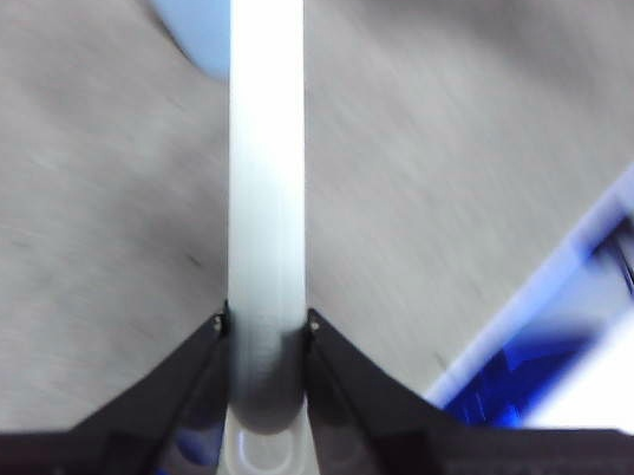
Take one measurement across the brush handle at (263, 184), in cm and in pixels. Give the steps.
Real span ≈ 1.6 cm
Opposite edges: (229, 184), (304, 184)
Span in pixels = 304 - 229 = 75 px
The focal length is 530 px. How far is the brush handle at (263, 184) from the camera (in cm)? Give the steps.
Depth = focal length · real span / span in pixels = 530 · 1.6 / 75 = 11.3 cm
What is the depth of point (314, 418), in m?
0.113
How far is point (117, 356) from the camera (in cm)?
32.4
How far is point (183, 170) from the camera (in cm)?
36.3
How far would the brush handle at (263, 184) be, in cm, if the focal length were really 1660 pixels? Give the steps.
Depth = focal length · real span / span in pixels = 1660 · 1.6 / 75 = 35.4 cm
